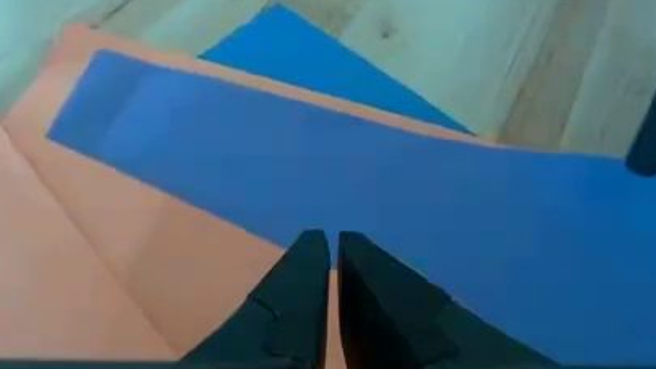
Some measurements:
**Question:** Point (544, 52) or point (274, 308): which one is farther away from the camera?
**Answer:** point (544, 52)

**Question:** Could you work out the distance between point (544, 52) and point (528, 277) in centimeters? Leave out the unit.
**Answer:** 15.8

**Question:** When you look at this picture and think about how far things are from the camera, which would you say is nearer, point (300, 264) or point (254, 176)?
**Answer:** point (300, 264)

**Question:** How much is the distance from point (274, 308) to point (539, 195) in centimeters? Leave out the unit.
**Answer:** 22.8

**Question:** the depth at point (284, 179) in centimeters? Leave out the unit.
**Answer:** 24.5

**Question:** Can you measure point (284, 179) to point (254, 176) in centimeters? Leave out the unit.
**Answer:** 1.4

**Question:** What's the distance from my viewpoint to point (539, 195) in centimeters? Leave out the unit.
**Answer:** 27.1

